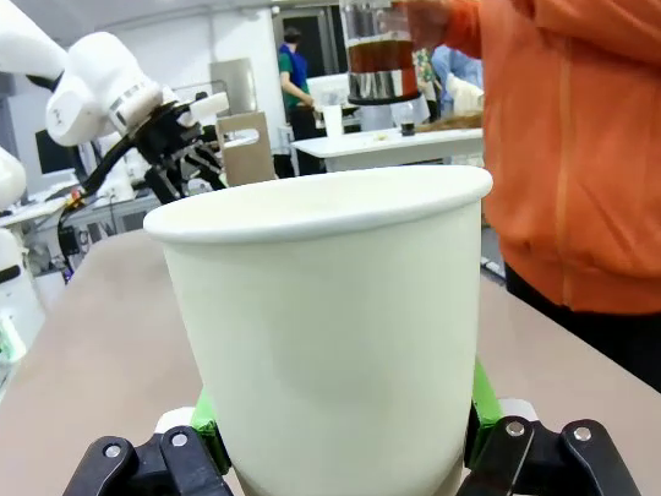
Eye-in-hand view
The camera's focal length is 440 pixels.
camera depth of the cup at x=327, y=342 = 7.5 centimeters
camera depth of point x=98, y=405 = 37.7 centimeters
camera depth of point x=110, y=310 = 59.0 centimeters
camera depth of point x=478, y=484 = 7.9 centimeters
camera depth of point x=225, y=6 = 575.1 centimeters
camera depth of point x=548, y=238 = 46.8 centimeters
